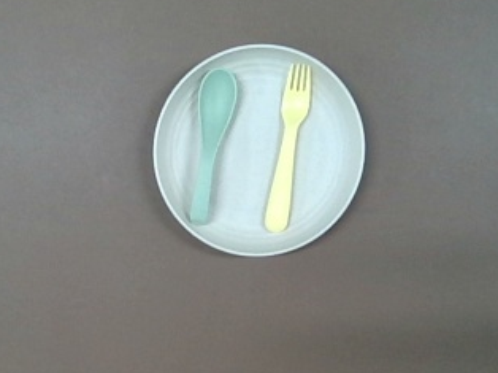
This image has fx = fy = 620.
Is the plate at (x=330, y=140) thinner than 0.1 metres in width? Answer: Nope.
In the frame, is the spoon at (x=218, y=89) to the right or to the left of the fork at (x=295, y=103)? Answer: Left.
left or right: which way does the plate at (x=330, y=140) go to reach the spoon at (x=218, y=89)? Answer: Left.
